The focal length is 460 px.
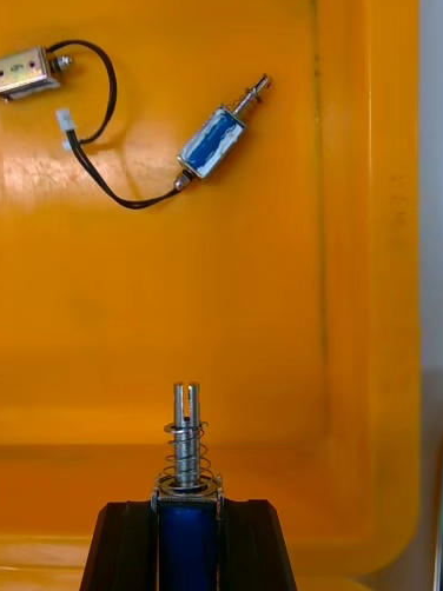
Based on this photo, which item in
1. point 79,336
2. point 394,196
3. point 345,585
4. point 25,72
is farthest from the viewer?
point 79,336

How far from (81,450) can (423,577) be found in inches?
7.30

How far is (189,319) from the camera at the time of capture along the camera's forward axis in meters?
0.225

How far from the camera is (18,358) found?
0.234m

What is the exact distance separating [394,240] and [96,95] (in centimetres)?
14.8

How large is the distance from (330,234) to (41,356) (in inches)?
6.08

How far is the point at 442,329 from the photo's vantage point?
22.0 cm

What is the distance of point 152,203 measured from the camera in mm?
205

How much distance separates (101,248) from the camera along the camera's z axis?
0.222 meters

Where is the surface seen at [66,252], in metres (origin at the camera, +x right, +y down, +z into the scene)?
(-0.076, -0.021, 0.223)

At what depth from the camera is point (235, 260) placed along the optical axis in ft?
0.720

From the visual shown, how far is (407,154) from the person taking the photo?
0.478ft

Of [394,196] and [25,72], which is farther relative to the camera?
[25,72]

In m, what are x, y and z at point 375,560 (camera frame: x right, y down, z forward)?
(0.056, 0.096, 0.170)

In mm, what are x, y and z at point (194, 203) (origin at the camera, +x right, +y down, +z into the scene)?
(-13, -43, 216)

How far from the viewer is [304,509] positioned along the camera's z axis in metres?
0.187

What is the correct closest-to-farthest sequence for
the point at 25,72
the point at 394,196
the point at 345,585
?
the point at 394,196
the point at 345,585
the point at 25,72

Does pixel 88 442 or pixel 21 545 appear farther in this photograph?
pixel 88 442

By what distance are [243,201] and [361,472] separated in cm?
12.3

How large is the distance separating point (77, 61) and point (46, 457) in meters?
0.196

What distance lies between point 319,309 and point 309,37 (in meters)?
0.120

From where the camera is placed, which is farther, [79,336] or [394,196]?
[79,336]

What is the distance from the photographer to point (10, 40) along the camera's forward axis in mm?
208
